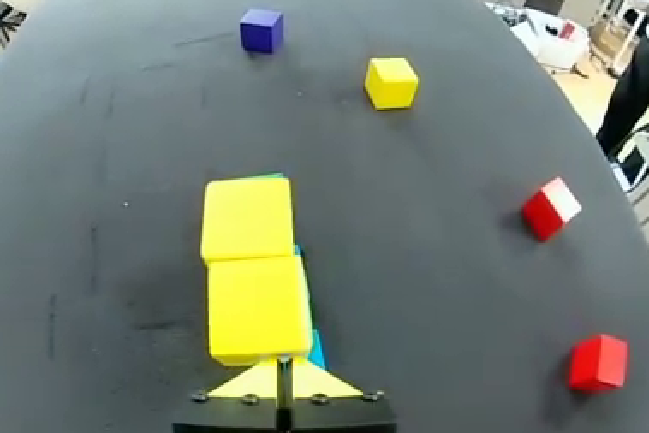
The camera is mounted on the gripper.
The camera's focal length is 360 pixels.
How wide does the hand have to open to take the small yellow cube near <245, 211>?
roughly 3.1 cm

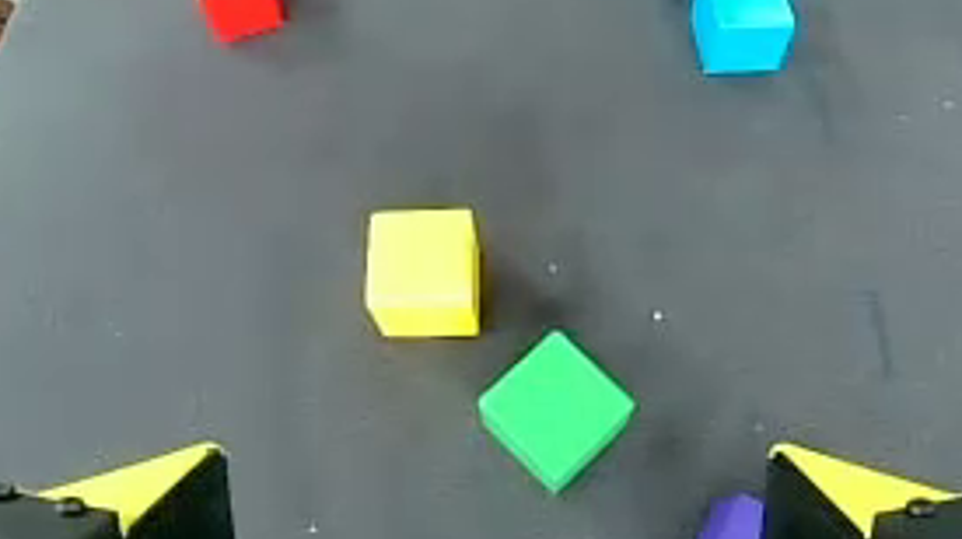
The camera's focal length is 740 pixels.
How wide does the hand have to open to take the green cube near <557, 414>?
roughly 3.2 cm

